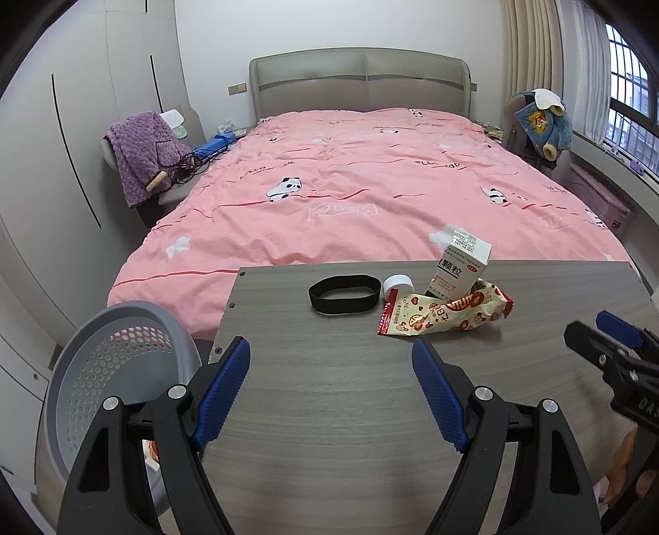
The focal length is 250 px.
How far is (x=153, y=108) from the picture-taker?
121.3 centimetres

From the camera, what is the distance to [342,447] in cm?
16.0

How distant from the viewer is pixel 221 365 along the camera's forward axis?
8.8cm

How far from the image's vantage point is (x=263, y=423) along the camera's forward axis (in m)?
0.18

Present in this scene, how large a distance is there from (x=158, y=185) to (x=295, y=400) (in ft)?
4.14

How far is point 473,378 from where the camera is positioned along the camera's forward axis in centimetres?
18.6

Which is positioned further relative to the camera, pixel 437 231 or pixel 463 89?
pixel 463 89

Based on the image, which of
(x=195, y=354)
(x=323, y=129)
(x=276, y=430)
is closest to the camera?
(x=276, y=430)

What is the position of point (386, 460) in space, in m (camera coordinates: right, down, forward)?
(0.041, 0.132, 0.150)

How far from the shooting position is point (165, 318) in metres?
0.22

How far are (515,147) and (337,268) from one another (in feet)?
6.00

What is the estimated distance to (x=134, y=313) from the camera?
0.24 meters

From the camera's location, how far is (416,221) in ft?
1.55

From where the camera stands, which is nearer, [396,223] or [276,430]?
[276,430]

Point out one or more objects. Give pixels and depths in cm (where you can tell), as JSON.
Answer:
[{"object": "grey perforated basket", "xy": [120, 370]}, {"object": "small carton", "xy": [461, 267], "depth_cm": 19.2}, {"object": "black band", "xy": [344, 294]}, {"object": "pink bed", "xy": [371, 185], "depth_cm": 58.2}, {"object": "grey wood-grain desk", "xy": [330, 411], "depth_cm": 18.2}, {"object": "crumpled snack wrapper", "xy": [443, 315], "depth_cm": 20.5}]

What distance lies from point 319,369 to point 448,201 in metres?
0.48

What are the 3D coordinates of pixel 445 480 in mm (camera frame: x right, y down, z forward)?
(85, 148, 130)

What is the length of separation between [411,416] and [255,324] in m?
0.17
